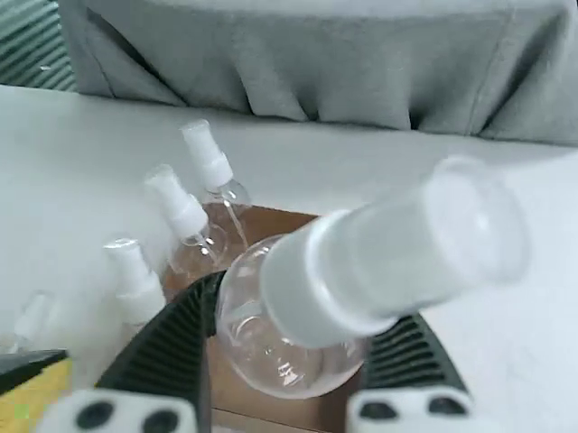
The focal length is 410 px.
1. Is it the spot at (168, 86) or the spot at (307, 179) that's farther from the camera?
The spot at (168, 86)
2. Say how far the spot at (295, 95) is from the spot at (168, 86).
Roughly 16.4 cm
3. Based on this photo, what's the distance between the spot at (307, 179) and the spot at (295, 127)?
Roughly 8.5 cm
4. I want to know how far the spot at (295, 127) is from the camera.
Roughly 46.6 cm
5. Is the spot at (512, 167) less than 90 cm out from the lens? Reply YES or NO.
YES
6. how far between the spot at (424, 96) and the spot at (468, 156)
Roughly 7.8 cm
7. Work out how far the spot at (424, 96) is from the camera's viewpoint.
Roughly 41.8 cm
